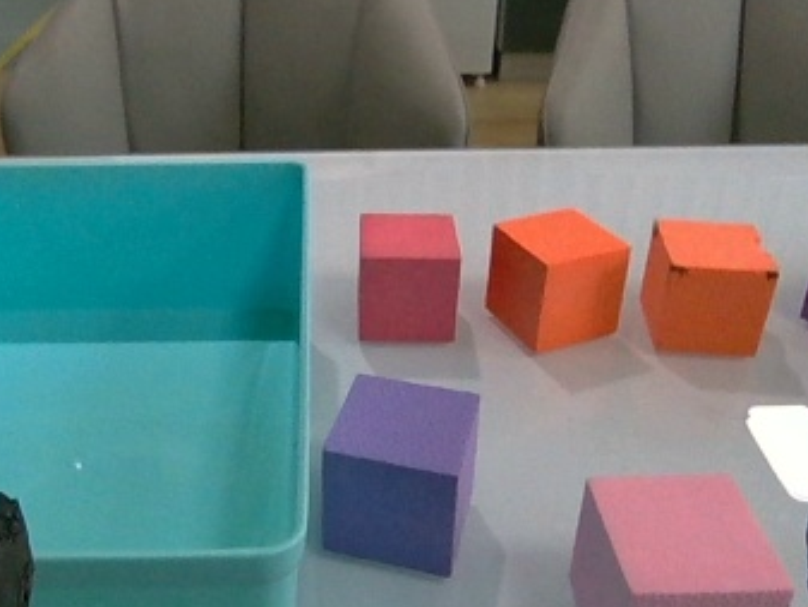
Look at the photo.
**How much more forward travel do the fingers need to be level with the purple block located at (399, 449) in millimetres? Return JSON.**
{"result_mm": 238}

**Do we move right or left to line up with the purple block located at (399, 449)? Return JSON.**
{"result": "right"}

